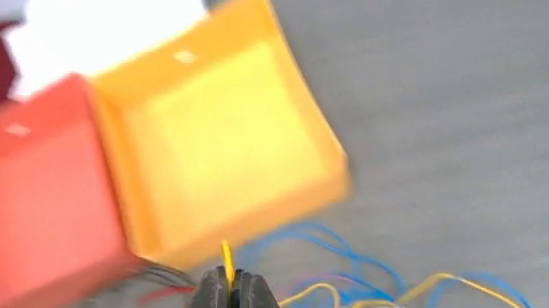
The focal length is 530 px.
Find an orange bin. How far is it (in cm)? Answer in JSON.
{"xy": [222, 149], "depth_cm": 49.9}
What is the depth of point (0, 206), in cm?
56.0
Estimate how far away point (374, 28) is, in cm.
49.2
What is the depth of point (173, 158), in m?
0.512
